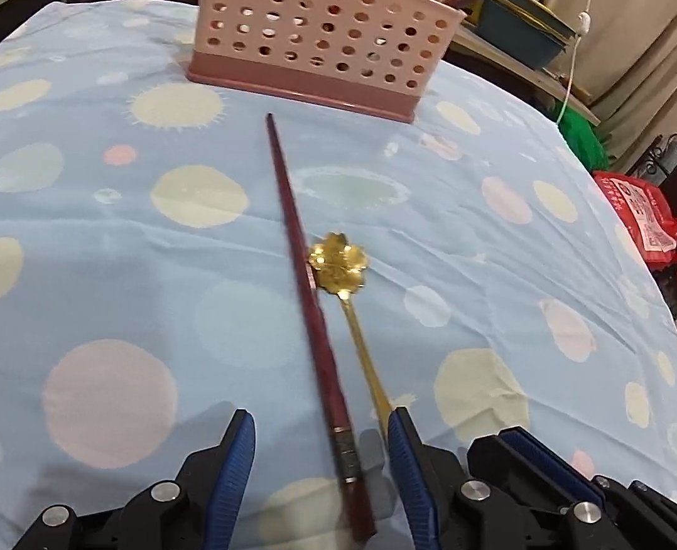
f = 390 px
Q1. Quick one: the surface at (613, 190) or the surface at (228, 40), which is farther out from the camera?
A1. surface at (613, 190)

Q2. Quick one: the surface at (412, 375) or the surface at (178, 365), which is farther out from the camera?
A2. surface at (412, 375)

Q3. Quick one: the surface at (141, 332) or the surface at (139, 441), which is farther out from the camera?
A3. surface at (141, 332)

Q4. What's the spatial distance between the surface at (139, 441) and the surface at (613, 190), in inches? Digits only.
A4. 45.2

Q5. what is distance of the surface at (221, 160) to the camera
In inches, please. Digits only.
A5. 7.8

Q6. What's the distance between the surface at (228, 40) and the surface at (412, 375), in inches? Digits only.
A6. 9.7

